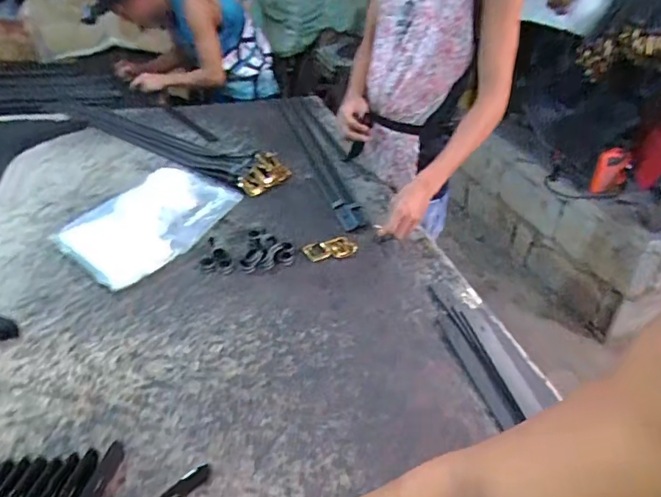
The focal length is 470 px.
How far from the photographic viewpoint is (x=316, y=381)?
0.689m

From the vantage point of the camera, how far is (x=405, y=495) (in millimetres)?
384

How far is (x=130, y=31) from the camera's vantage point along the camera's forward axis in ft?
6.980

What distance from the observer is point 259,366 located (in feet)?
2.347

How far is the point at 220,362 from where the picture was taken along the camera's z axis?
723 millimetres

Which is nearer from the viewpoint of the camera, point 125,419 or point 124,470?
point 124,470

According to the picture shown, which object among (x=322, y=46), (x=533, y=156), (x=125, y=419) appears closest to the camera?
(x=125, y=419)

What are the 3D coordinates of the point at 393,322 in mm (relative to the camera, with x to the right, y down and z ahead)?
(109, 128, 816)

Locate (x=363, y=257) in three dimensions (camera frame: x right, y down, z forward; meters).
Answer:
(0.066, 0.019, 0.954)

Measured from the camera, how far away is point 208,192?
0.997 metres

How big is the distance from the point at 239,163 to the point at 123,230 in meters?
0.350

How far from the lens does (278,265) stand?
920mm

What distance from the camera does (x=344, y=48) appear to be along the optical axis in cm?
252.9

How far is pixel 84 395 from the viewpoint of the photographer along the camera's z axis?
0.664 m

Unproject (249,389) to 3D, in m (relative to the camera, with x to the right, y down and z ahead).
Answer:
(-0.117, 0.203, 0.679)

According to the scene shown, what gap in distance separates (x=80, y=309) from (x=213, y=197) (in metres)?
0.332

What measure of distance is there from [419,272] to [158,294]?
493 mm

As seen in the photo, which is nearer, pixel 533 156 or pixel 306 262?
pixel 306 262

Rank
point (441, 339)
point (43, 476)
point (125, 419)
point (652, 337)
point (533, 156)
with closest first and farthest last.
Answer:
point (652, 337) < point (43, 476) < point (125, 419) < point (441, 339) < point (533, 156)

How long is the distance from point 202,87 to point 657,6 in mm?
1955

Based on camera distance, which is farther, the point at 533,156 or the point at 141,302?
the point at 533,156

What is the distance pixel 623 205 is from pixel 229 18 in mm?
1611

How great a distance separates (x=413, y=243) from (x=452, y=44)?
1.676ft
